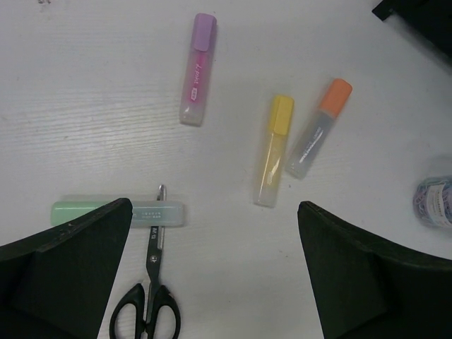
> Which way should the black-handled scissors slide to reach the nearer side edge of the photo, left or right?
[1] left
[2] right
[1] left
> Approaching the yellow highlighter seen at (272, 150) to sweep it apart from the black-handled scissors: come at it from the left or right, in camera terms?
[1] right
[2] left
[2] left
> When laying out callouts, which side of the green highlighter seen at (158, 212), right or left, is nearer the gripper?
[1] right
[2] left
[1] right
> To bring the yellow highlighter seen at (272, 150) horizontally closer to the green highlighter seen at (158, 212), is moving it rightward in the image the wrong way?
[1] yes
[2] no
[1] yes
